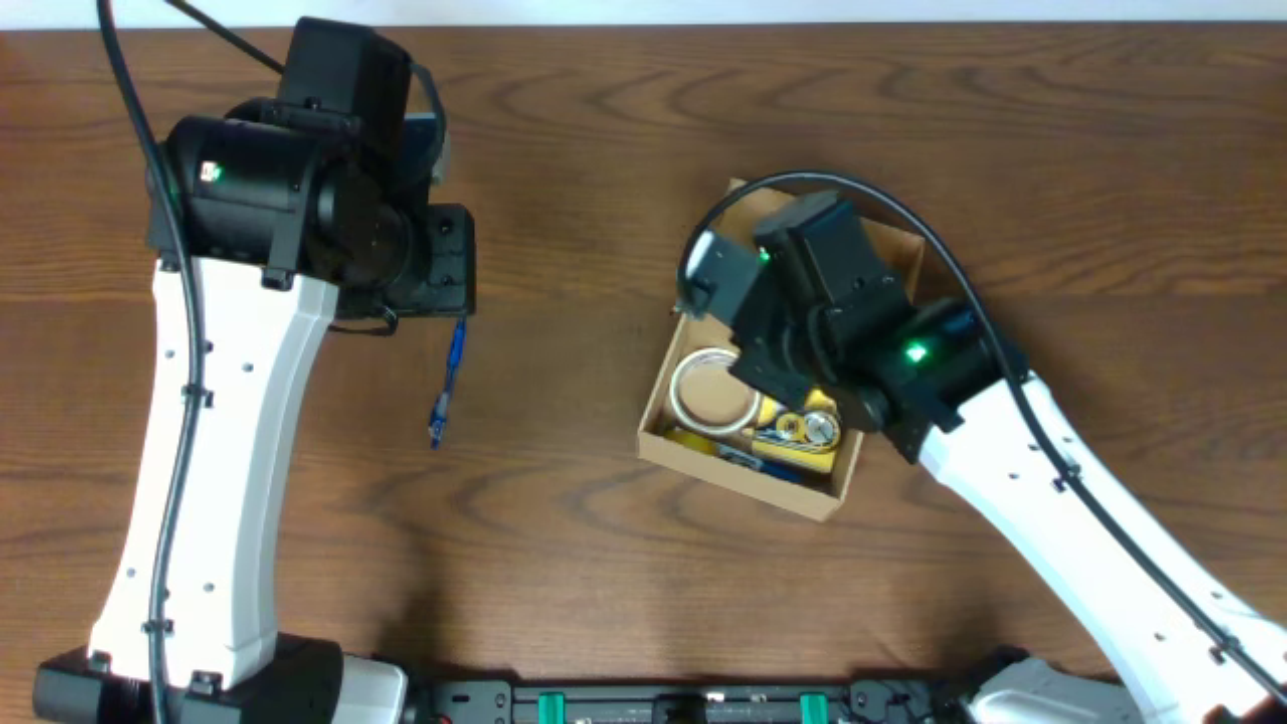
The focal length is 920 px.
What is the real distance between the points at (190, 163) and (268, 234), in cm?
4.5
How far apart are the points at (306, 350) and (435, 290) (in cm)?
15.1
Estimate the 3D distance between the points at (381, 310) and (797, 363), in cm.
26.9
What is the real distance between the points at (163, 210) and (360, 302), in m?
0.184
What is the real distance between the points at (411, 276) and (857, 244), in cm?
26.0
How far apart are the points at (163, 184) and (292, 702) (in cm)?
24.0
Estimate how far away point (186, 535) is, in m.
0.382
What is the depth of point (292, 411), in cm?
42.1
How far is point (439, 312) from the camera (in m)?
0.581
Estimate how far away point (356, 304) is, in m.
0.566
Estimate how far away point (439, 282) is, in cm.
56.1
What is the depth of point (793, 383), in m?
0.662
